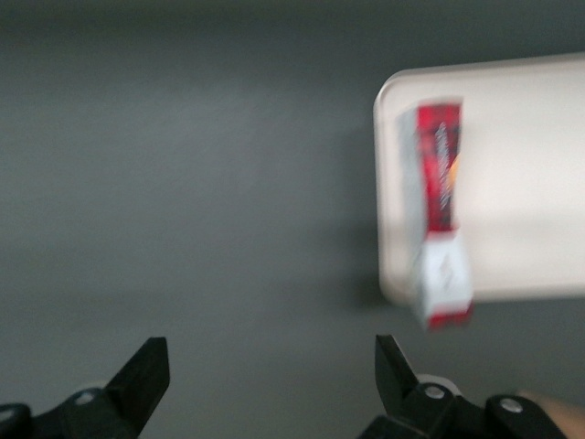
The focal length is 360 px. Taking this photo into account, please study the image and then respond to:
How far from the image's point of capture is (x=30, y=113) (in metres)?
0.43

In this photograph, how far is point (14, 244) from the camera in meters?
0.46

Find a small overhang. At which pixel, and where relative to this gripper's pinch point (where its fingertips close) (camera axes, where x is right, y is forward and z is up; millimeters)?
[439, 229], offset (142, 155, 48)

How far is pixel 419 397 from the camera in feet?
0.33

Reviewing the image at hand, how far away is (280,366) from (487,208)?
0.33m

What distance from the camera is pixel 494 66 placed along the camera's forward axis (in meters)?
0.41

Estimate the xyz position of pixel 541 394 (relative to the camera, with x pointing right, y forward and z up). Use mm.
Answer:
(324, 464, -224)

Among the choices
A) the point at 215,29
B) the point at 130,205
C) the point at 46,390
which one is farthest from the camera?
the point at 46,390

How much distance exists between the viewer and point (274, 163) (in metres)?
0.43

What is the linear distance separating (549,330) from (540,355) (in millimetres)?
35

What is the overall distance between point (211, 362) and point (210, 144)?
28.5 cm

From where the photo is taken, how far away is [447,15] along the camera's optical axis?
15.69 inches

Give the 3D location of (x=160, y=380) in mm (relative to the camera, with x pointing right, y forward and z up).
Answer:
(-54, 140, -62)

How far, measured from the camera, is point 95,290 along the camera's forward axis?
0.46 meters

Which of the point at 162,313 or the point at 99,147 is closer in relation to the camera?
the point at 99,147

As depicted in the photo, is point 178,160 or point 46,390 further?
point 46,390

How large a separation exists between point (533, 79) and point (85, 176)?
1.796ft

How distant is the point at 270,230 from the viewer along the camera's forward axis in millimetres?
442
